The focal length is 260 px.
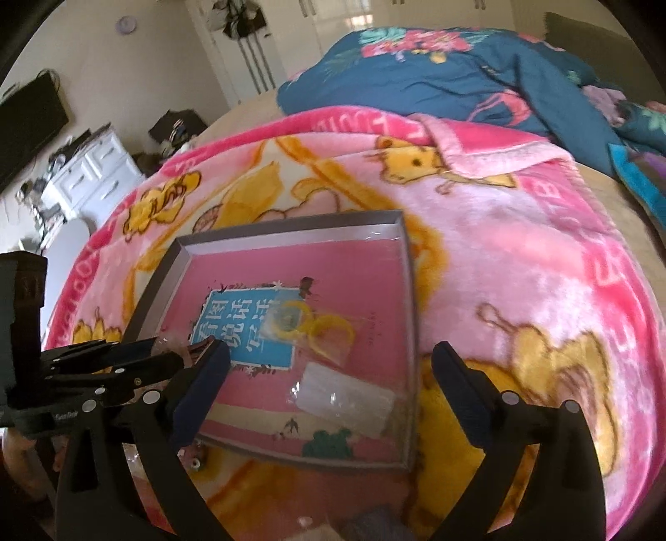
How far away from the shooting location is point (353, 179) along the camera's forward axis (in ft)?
1.154

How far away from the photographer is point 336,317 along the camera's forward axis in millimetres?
211

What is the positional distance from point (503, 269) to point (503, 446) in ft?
0.680

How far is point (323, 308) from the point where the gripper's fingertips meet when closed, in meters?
0.108

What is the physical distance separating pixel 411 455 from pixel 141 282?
424mm

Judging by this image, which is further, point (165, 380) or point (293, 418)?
point (293, 418)

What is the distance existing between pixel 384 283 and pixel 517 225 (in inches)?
6.39

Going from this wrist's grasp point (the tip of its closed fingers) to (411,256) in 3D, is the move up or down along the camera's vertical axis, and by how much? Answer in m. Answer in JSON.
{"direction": "up", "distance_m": 0.051}

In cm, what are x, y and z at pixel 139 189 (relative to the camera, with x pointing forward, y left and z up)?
(51.0, 50.8, 22.4)

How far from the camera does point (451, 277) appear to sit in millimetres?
221

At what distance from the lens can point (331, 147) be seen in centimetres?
40.2

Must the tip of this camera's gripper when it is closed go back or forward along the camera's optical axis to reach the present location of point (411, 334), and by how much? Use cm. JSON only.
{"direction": "forward", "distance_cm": 5.9}

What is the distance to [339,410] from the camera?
0.539 feet

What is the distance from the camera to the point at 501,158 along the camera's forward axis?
28.9 centimetres

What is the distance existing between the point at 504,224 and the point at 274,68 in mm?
3261

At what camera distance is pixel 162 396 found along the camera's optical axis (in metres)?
0.065

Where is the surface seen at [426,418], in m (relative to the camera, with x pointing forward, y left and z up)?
(0.159, -0.071, -0.107)

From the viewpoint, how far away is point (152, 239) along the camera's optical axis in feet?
1.317

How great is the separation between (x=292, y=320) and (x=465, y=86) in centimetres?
49.8

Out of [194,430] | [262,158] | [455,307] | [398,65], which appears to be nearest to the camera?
[194,430]

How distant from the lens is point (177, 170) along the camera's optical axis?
0.548 meters

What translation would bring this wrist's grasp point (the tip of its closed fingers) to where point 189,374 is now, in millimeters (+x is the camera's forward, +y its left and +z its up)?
(-49, 54, -1)

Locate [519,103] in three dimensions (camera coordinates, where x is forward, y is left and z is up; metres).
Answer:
(0.315, -0.373, 0.337)

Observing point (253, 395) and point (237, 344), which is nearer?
point (253, 395)

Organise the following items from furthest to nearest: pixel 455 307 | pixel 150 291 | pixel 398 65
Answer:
pixel 398 65 > pixel 150 291 > pixel 455 307

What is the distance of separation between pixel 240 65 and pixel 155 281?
3.316 meters

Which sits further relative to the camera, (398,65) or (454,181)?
(398,65)
